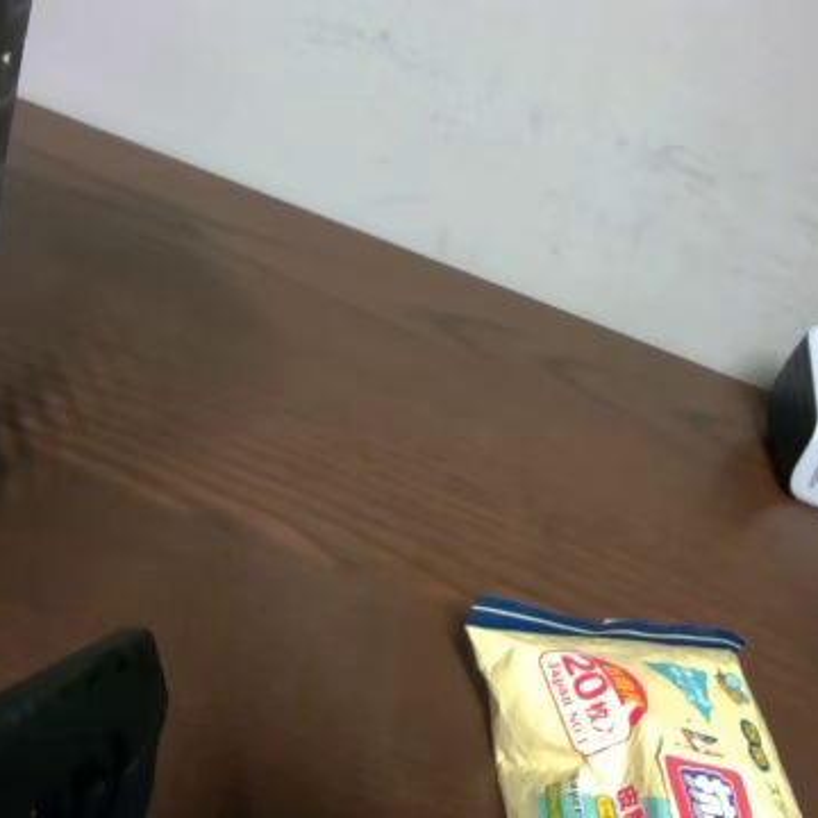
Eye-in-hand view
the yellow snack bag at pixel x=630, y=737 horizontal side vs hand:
right
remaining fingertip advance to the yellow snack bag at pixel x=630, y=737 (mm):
107
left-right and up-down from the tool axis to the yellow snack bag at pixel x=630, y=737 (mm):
right: 43, then down: 139
